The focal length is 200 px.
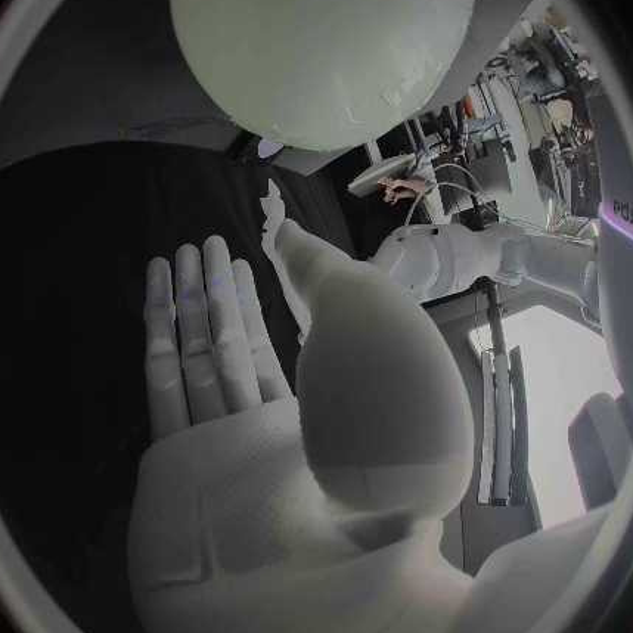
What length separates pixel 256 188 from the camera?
813mm

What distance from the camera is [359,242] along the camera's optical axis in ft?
8.594

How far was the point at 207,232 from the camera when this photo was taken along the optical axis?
0.544 meters

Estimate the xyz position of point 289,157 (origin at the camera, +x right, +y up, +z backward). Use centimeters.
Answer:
(-6.2, 32.0, -43.1)

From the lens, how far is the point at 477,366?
1.583 meters

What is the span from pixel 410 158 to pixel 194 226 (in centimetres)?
137.0

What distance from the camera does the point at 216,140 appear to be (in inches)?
9.78

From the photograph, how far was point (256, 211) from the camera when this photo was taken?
0.789m

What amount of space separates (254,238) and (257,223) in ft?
0.216

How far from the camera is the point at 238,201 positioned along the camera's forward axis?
0.698m

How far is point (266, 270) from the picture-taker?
0.810 metres

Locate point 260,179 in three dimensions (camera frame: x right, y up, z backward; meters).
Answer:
(-0.270, 0.543, -0.859)

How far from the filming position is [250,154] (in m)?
0.302

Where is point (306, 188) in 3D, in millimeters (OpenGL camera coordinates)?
(-71, 799, -1414)

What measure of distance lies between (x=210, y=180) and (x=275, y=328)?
20.78 inches
